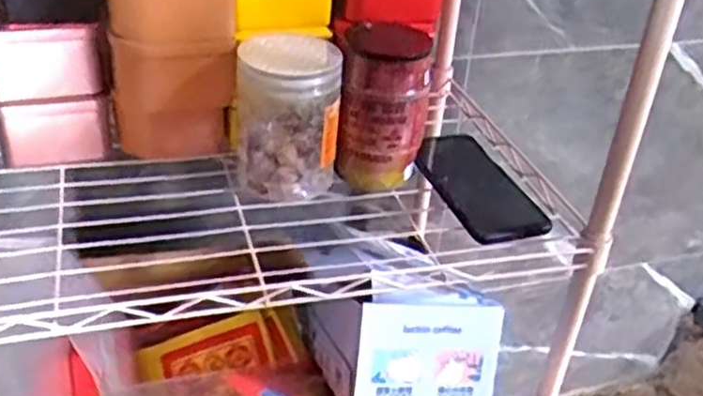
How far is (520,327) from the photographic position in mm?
1289

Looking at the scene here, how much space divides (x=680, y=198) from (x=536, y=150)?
0.366 metres

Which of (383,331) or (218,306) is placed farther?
(383,331)

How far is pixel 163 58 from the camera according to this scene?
629 millimetres

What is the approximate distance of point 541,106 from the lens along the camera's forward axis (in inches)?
41.20

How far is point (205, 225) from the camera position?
2.119 ft

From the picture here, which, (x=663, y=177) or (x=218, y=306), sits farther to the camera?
(x=663, y=177)

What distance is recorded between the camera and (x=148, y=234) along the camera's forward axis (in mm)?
631

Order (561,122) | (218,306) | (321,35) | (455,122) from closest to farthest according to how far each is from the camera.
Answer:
(218,306)
(321,35)
(455,122)
(561,122)

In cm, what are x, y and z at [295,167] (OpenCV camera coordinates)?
(-4.8, -2.6, 64.0)

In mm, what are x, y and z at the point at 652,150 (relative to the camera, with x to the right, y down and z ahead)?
(482, -76, 1197)

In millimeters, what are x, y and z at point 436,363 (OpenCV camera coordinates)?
(71, 138, 626)

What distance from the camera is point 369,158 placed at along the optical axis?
66.2cm

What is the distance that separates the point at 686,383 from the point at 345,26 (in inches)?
42.47

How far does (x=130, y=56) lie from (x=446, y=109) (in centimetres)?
40.0

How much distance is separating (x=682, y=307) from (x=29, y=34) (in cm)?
124.7

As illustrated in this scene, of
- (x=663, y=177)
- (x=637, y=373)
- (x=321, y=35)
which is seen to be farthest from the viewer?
(x=637, y=373)

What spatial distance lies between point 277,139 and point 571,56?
1.885 ft

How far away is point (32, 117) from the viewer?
651mm

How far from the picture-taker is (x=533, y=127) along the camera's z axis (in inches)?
41.54

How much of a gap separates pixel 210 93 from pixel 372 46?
15.1 cm

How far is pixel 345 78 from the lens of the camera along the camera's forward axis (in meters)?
0.639

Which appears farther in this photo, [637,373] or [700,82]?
[637,373]
